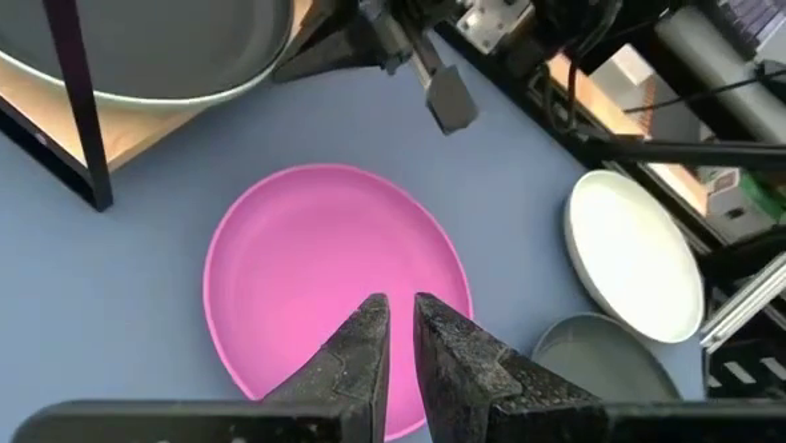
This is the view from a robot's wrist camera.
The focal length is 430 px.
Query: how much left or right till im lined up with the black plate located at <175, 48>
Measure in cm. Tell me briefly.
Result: Roughly 12.6cm to the left.
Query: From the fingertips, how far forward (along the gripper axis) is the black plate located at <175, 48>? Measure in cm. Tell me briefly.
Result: 19.1cm forward.
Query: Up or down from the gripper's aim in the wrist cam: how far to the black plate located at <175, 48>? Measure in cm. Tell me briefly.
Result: 7.8cm up relative to the gripper axis.
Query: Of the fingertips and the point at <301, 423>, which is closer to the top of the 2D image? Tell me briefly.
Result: The fingertips are nearer the top of the 2D image than the point at <301, 423>.
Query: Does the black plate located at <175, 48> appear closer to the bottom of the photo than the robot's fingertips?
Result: No.
